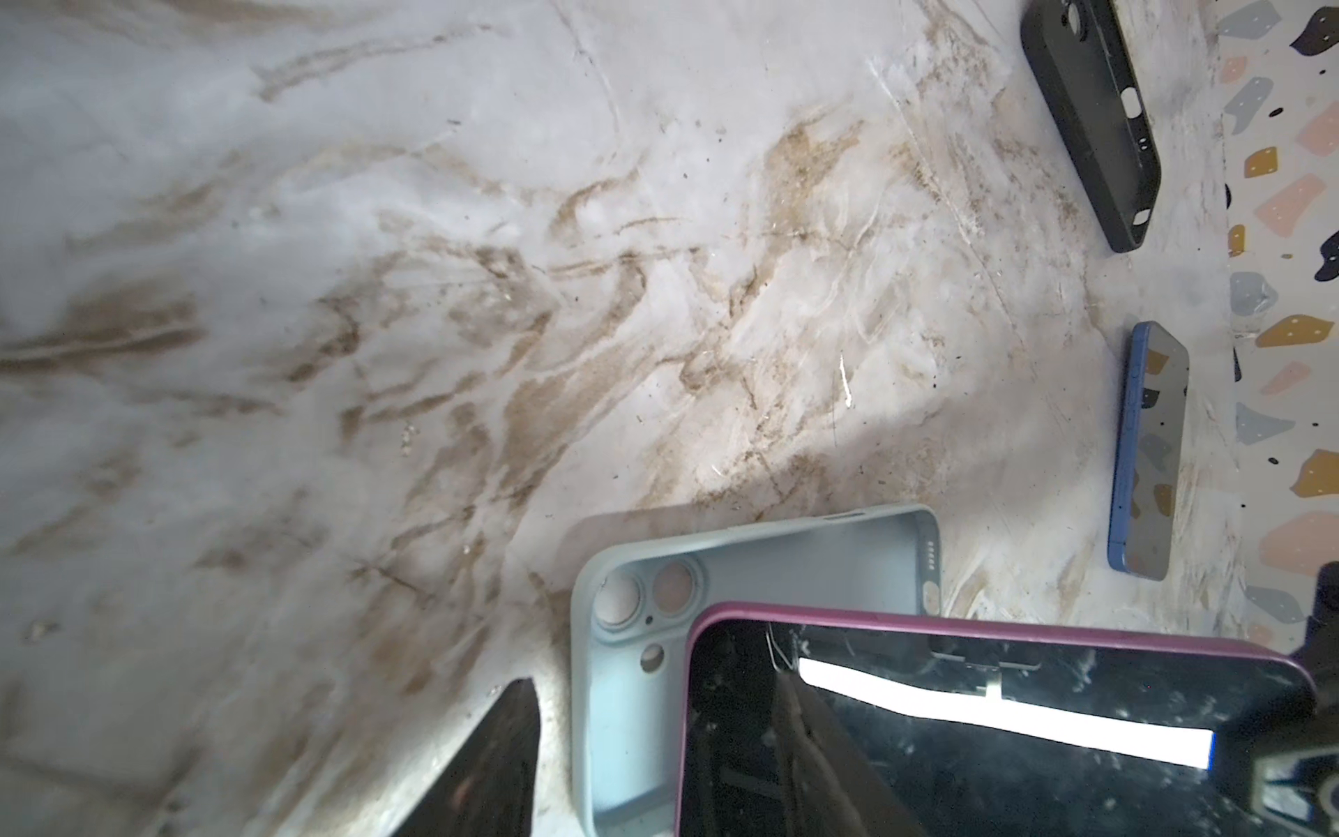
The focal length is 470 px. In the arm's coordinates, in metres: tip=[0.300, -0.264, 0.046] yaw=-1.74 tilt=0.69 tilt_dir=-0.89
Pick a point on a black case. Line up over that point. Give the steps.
Black case: at (1081, 65)
Going straight down, the gripper lands at: (588, 647)
Error right in the picture ≈ 0.265 m
Error up in the picture ≈ 0.239 m
Picture right, in the arm's axes = (cos(yaw), sin(yaw)) = (cos(-1.74), sin(-1.74)) = (-0.168, -0.986)
Picture up, in the arm's axes = (-sin(yaw), cos(yaw)) = (0.986, -0.168)
Move = error right × picture right + error up × picture up = 0.265 × (-0.168, -0.986) + 0.239 × (0.986, -0.168) = (0.191, -0.301) m
Goal = tip + move = (0.300, -0.264) + (0.191, -0.301) = (0.491, -0.565) m
Distance to move = √(0.191² + (-0.301)²) = 0.356 m
Lined up before moving (within 0.02 m)? 0.356 ≥ 0.02, so no
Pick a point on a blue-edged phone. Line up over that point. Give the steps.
Blue-edged phone: at (1160, 358)
Going straight down, the gripper lands at: (588, 647)
Error right in the picture ≈ 0.371 m
Error up in the picture ≈ 0.105 m
Picture right, in the arm's axes = (cos(yaw), sin(yaw)) = (cos(-1.74), sin(-1.74)) = (-0.168, -0.986)
Picture up, in the arm's axes = (-sin(yaw), cos(yaw)) = (0.986, -0.168)
Move = error right × picture right + error up × picture up = 0.371 × (-0.168, -0.986) + 0.105 × (0.986, -0.168) = (0.041, -0.383) m
Goal = tip + move = (0.300, -0.264) + (0.041, -0.383) = (0.341, -0.647) m
Distance to move = √(0.041² + (-0.383)²) = 0.385 m
Lined up before moving (within 0.02 m)? 0.385 ≥ 0.02, so no
